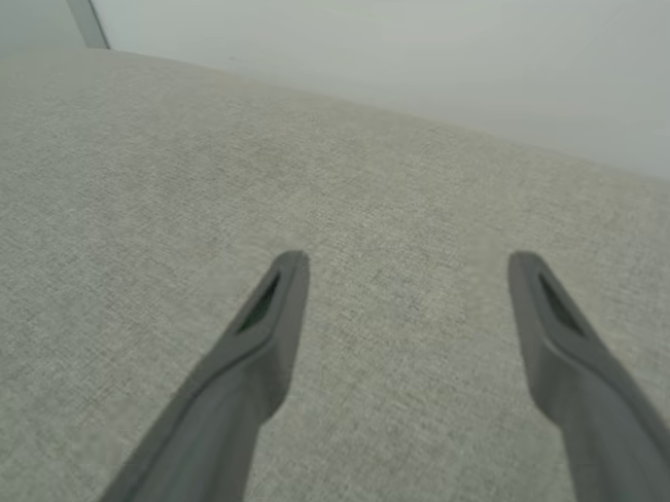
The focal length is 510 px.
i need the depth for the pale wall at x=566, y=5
37.3 cm

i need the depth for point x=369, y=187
26.2 cm

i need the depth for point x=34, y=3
72.0 cm

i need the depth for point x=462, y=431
15.3 cm

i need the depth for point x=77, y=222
25.9 cm

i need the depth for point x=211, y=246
23.5 cm

